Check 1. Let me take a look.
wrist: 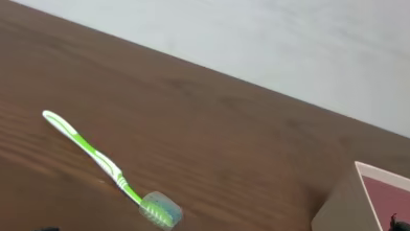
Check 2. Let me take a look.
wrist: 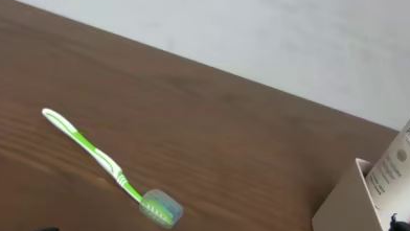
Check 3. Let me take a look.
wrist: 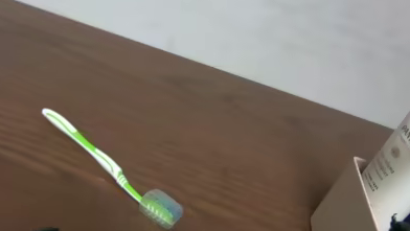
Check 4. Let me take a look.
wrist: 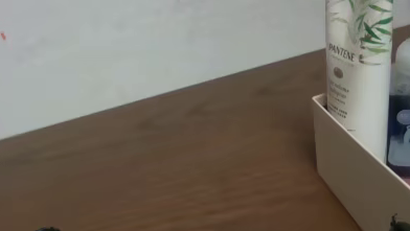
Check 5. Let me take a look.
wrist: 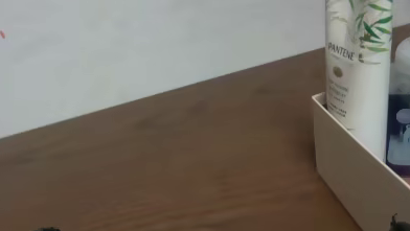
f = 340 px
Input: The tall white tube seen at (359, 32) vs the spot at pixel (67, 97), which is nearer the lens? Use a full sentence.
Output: Measured from the camera, the closer of the tall white tube seen at (359, 32) and the spot at pixel (67, 97) is the tall white tube seen at (359, 32).
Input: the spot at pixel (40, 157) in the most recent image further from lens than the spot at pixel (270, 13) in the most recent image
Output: No.
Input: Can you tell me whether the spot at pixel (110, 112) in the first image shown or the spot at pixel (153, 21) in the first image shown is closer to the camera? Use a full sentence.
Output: When the spot at pixel (110, 112) in the first image shown and the spot at pixel (153, 21) in the first image shown are compared by distance to the camera, the closer is the spot at pixel (110, 112) in the first image shown.
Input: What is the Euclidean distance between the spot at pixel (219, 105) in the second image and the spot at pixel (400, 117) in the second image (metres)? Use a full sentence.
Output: The spot at pixel (219, 105) in the second image and the spot at pixel (400, 117) in the second image sit about 0.374 metres from each other.
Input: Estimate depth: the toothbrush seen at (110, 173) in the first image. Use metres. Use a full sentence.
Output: The distance from the camera to the toothbrush seen at (110, 173) in the first image is 0.319 metres.
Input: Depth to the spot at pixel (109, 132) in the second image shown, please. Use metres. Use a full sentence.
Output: The distance between the lens and the spot at pixel (109, 132) in the second image shown is 0.375 metres.
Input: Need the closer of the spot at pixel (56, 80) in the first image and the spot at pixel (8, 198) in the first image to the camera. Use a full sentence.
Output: The nearer to the camera, of the spot at pixel (56, 80) in the first image and the spot at pixel (8, 198) in the first image, is the spot at pixel (8, 198) in the first image.
